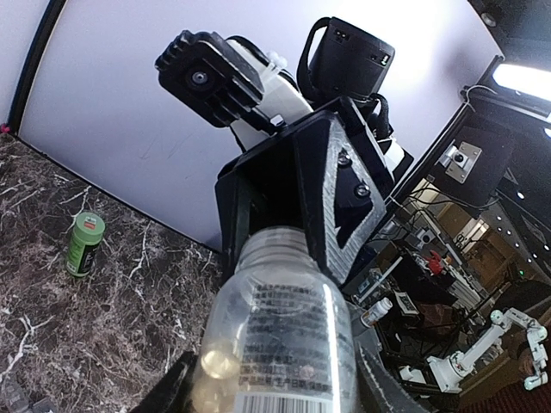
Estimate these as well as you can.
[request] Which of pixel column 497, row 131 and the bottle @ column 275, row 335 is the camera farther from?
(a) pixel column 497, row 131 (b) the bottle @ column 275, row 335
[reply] a
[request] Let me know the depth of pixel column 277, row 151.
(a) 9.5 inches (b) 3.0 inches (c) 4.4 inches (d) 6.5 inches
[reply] d
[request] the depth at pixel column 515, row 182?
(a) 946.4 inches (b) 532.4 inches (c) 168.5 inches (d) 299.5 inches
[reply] c
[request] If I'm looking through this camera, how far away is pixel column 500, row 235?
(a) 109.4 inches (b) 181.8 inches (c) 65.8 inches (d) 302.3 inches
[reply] b
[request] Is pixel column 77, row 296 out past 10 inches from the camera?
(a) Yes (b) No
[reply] a
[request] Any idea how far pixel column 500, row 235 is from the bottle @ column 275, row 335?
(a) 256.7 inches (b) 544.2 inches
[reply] a
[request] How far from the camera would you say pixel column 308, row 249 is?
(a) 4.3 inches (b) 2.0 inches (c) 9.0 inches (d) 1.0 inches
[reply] a
